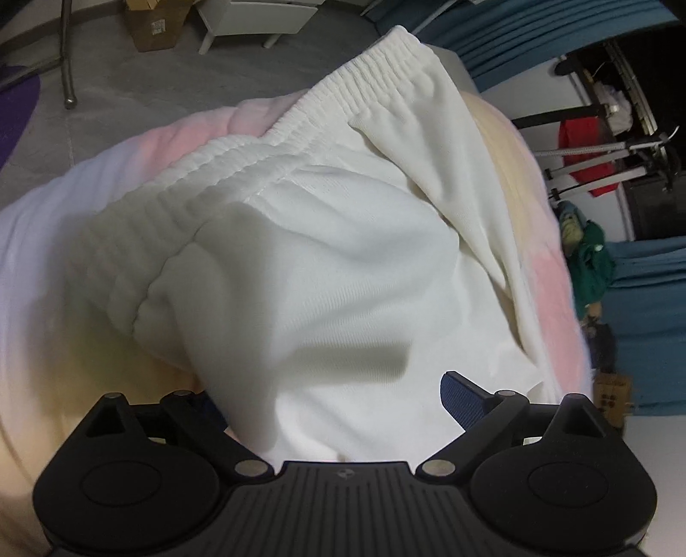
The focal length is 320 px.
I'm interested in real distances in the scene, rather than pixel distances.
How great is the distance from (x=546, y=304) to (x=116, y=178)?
27.69 inches

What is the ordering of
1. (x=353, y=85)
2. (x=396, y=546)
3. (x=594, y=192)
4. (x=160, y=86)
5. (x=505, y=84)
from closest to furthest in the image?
(x=396, y=546) → (x=353, y=85) → (x=160, y=86) → (x=594, y=192) → (x=505, y=84)

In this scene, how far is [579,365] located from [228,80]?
4.760 feet

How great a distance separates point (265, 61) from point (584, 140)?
1378 millimetres

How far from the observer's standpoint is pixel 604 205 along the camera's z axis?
1340mm

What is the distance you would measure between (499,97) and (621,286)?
1.341 meters

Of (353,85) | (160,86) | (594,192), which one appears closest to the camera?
(353,85)

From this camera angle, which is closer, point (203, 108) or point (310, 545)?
point (310, 545)

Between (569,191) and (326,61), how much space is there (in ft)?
3.986

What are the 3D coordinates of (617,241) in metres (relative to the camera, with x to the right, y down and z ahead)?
(1.615, -0.354, 1.374)

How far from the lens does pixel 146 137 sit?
0.620ft

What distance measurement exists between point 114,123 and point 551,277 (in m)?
1.226

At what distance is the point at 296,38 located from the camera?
1113 mm

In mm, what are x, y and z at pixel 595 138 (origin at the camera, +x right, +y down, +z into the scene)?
(1072, -695, 925)

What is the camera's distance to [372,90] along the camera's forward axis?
0.216 metres

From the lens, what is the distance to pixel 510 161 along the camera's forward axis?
0.502 metres

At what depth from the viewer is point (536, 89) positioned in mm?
1270

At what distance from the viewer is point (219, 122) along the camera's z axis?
21.7 cm

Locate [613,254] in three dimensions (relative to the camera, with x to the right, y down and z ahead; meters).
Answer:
(1.556, -0.269, 1.369)

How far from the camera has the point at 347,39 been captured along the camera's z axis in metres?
1.320

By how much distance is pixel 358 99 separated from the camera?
217 mm

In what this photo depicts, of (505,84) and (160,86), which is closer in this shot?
(160,86)

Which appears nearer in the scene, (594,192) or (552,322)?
(552,322)
